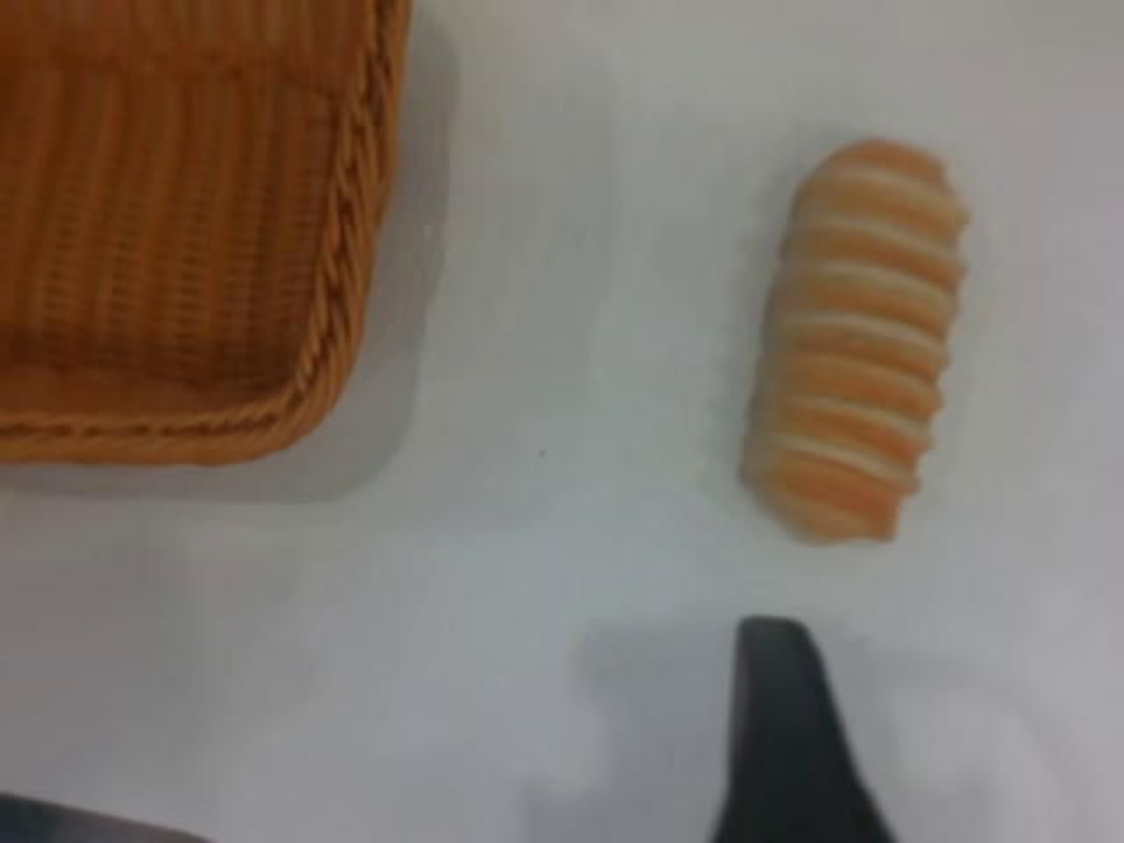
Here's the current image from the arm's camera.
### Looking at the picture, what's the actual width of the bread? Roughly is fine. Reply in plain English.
My estimate is 6 cm.

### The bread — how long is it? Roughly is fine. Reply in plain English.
Roughly 14 cm at its longest.

